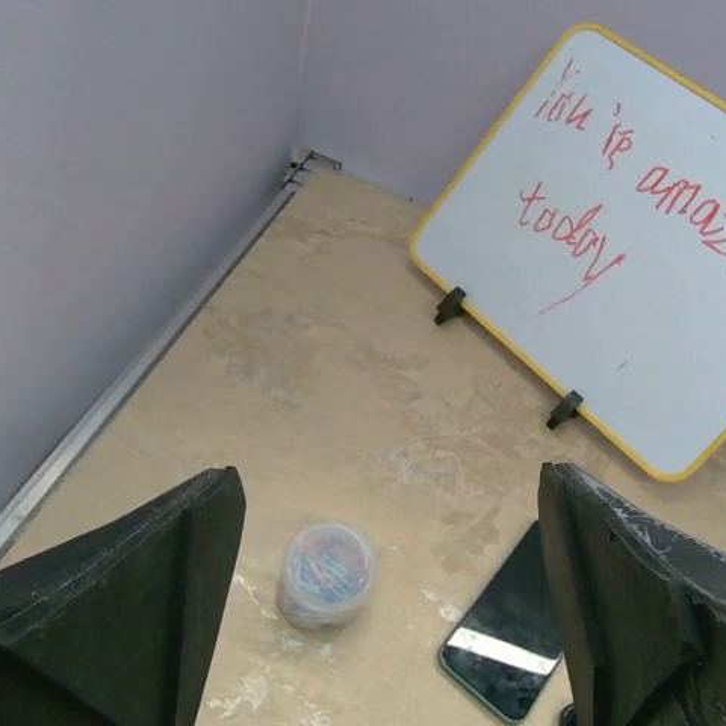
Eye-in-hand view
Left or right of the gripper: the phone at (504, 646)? right
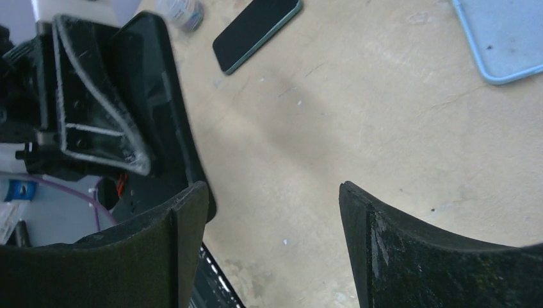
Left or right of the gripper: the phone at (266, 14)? left
